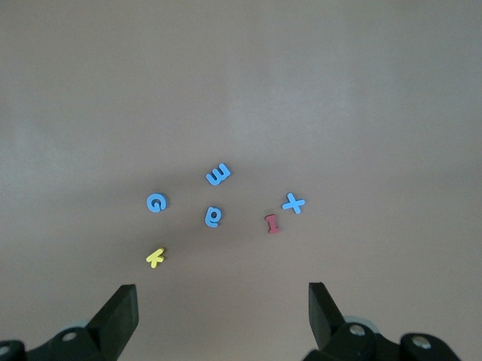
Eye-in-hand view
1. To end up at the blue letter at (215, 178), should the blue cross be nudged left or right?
Left
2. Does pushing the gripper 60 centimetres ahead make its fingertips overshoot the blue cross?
Yep
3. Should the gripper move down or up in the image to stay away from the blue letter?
Down
